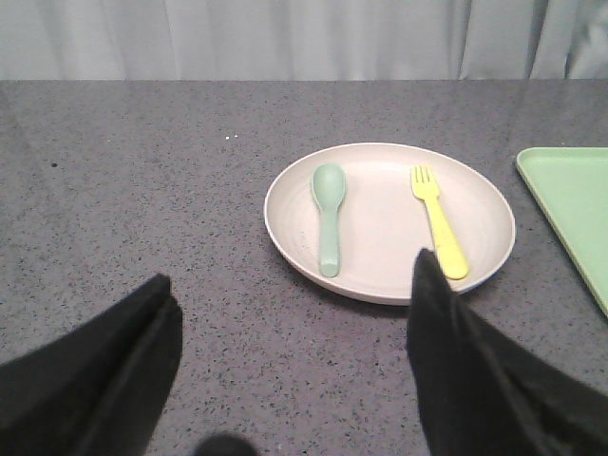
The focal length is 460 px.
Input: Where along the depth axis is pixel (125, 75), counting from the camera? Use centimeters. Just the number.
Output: 72.9
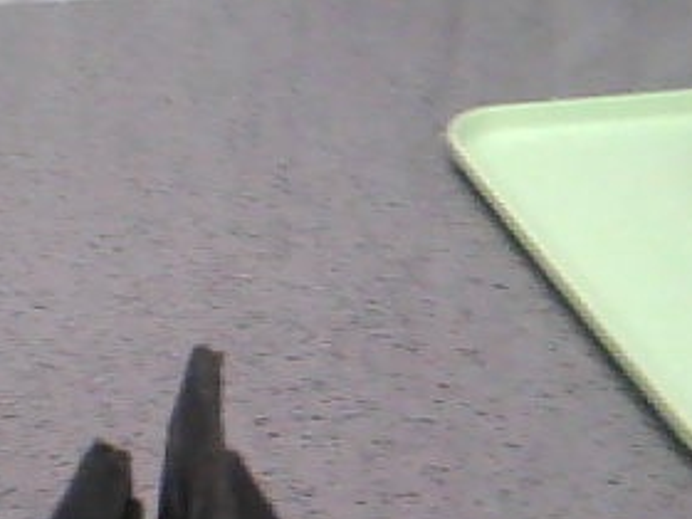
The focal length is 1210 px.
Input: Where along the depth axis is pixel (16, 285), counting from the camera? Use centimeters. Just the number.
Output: 46.1
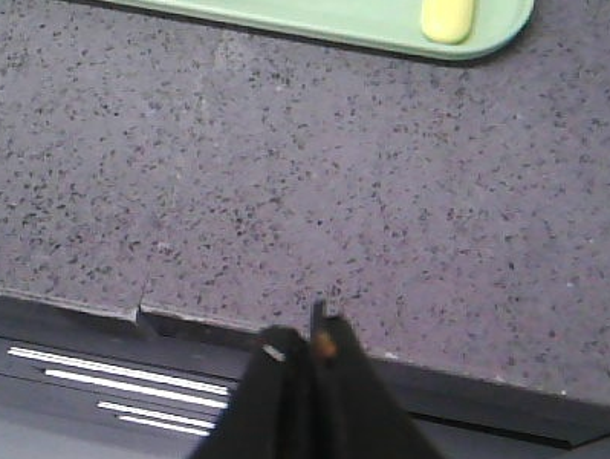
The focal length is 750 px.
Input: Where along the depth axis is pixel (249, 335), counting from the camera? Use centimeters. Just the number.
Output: 28.8
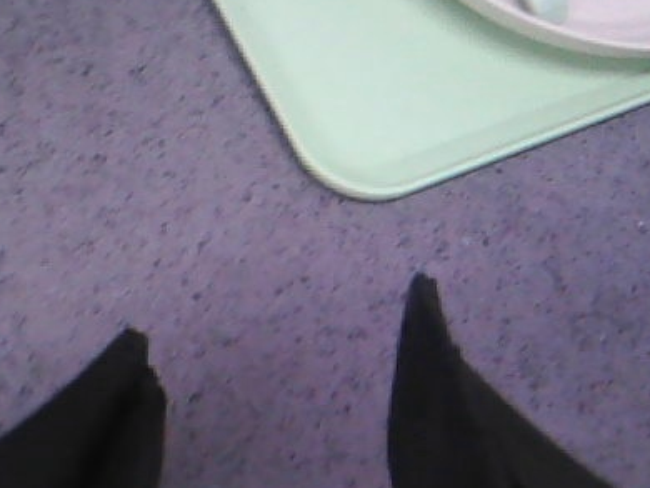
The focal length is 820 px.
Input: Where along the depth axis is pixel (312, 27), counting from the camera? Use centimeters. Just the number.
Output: 35.7
